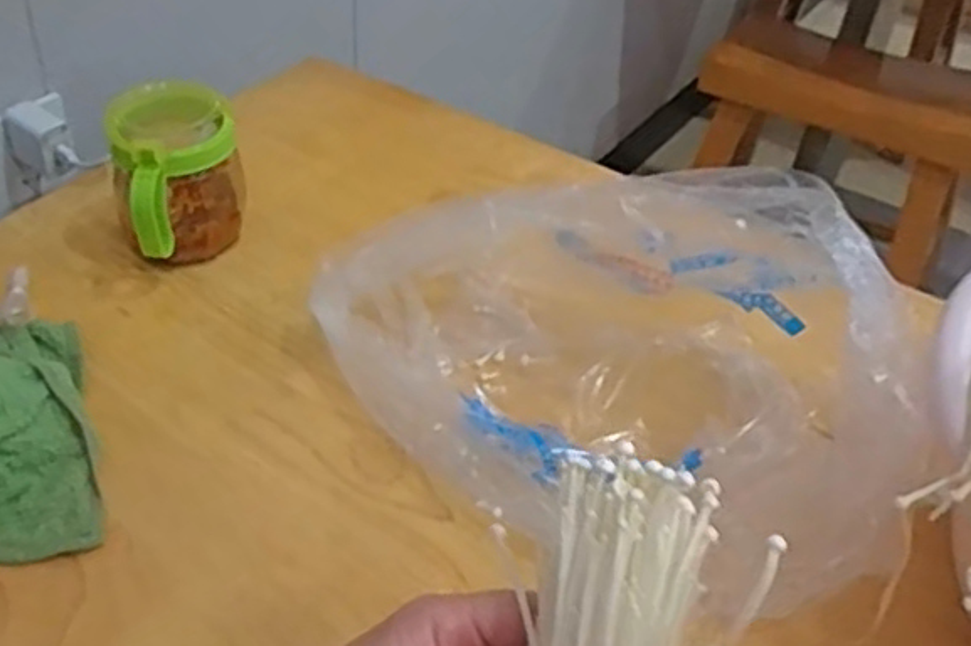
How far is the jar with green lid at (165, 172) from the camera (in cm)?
62.1
